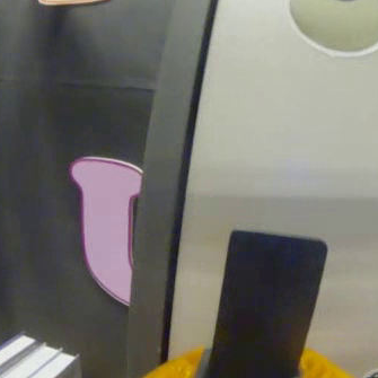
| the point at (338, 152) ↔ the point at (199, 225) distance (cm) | 6.1 |
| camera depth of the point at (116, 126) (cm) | 63.3 |
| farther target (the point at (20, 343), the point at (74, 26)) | point at (74, 26) |
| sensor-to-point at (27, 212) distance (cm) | 66.3 |
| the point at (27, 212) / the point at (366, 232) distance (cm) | 65.6 |
